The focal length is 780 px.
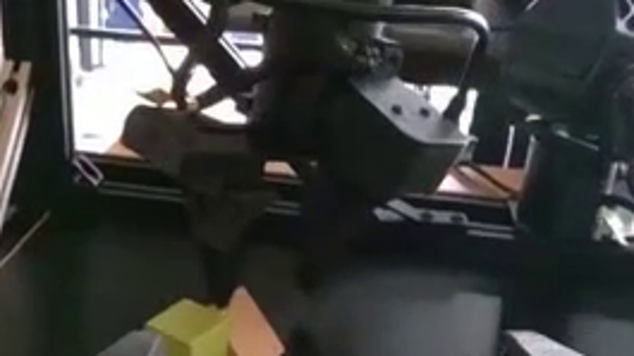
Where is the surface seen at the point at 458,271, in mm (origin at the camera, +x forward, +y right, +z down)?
(510, 91, 61)

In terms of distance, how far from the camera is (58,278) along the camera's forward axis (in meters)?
0.460

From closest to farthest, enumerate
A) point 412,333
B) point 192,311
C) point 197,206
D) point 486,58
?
point 197,206 → point 192,311 → point 412,333 → point 486,58

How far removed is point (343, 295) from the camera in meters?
0.472

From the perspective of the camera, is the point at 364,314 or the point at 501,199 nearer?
the point at 364,314

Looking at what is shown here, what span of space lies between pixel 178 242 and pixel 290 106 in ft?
0.616

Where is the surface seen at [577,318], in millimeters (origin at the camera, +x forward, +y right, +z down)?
(470, 155, 85)

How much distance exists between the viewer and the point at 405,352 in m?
0.422

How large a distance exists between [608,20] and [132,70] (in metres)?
3.173

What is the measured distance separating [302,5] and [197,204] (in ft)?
0.325

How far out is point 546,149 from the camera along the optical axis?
0.510m

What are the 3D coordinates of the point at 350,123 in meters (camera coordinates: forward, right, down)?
(0.361, 0.015, -0.025)

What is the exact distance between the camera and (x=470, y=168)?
2.012 feet

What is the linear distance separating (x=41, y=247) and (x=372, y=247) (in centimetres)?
21.9

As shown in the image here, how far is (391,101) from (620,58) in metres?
0.178

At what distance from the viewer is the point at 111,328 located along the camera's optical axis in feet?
1.368

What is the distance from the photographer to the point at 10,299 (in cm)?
43.3

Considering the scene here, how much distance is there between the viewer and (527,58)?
1.566ft

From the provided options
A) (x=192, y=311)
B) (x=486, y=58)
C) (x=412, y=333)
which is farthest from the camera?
(x=486, y=58)

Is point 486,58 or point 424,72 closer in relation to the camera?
point 486,58

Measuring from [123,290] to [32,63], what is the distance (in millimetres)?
164

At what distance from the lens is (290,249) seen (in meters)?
0.519
